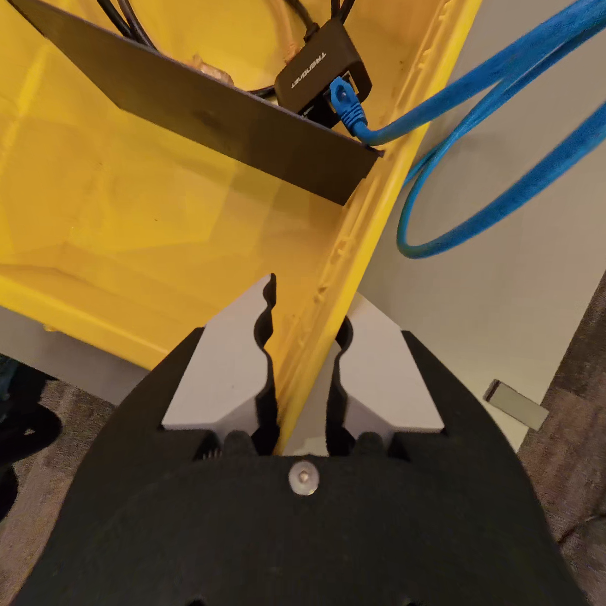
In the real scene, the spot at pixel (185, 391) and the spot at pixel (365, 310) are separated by 7 cm, point to point.
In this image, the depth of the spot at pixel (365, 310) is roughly 10 cm.
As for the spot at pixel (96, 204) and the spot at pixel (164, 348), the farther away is the spot at pixel (96, 204).
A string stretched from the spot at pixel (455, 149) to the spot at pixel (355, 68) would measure 11 cm.
